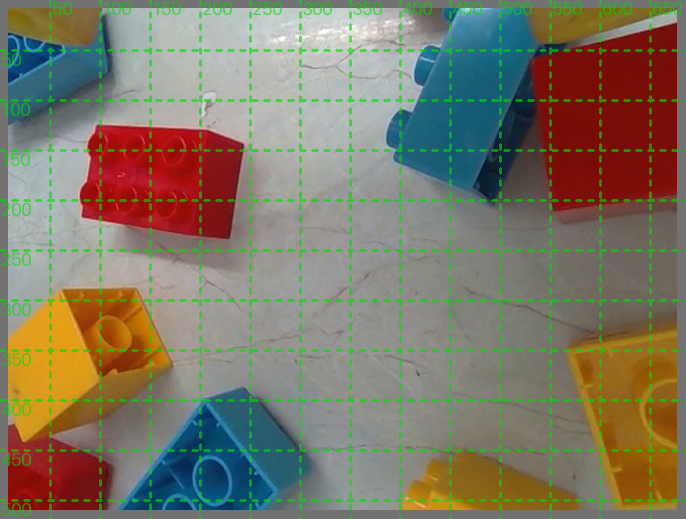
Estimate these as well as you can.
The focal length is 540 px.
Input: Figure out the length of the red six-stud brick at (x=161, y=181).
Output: 0.051 m
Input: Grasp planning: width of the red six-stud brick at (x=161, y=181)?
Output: 0.031 m
